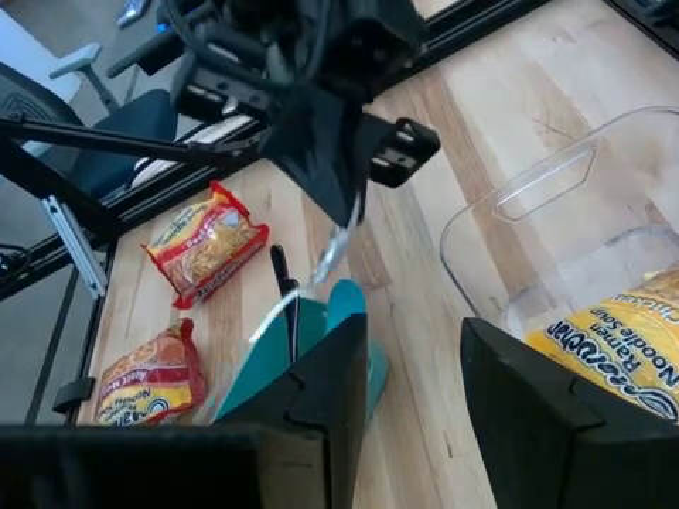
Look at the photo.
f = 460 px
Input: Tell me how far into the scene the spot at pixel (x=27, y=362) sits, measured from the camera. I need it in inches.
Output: Approximately 89.2 in.
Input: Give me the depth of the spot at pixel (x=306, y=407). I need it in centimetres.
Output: That's 6.3 cm.
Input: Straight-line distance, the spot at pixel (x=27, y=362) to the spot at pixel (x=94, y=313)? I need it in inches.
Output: Just about 79.6 in.
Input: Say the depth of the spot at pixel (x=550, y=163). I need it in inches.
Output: Maybe 16.1 in.
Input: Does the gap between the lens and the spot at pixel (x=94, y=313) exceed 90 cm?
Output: No
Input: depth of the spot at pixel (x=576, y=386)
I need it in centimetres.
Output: Maybe 6.7 cm.
